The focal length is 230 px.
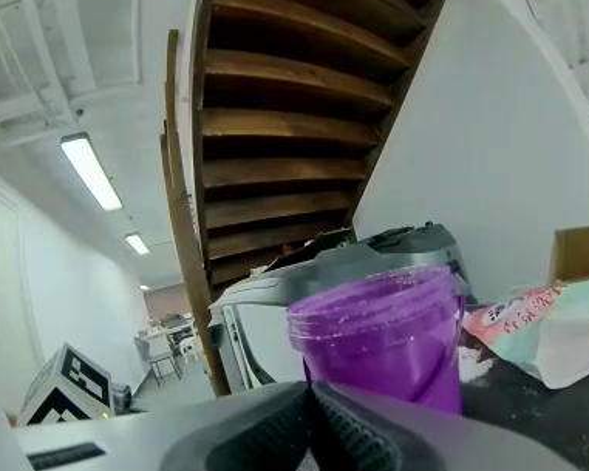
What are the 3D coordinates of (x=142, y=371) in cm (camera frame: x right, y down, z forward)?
(-259.0, 216.5, 315.4)

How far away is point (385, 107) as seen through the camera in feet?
4.568

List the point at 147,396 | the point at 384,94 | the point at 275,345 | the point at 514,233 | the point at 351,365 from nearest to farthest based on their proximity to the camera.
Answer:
the point at 351,365
the point at 275,345
the point at 514,233
the point at 384,94
the point at 147,396

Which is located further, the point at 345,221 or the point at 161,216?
the point at 161,216

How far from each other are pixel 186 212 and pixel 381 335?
1688 millimetres

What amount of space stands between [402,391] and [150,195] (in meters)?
3.400

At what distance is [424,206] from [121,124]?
7.728ft

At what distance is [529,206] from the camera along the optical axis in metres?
0.843

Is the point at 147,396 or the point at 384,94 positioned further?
the point at 147,396

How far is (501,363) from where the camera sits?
0.208 m

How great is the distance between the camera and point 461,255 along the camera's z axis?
117.7 centimetres

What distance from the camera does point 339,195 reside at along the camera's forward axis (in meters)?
1.883

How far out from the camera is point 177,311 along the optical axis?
4142 mm

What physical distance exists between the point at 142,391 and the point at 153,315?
5.084 feet

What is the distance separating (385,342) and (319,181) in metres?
1.540

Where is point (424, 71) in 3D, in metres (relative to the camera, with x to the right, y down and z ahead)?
(0.767, -1.044, 1.187)

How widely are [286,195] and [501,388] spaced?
1.593m

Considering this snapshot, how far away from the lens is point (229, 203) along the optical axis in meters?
1.480

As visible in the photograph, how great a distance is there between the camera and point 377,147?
5.188ft

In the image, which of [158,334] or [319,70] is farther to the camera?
[158,334]

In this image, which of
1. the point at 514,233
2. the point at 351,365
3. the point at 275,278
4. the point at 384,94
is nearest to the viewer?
the point at 351,365

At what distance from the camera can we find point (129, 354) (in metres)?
2.912

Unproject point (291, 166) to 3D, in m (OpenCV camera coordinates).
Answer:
(-0.023, -0.439, 1.461)
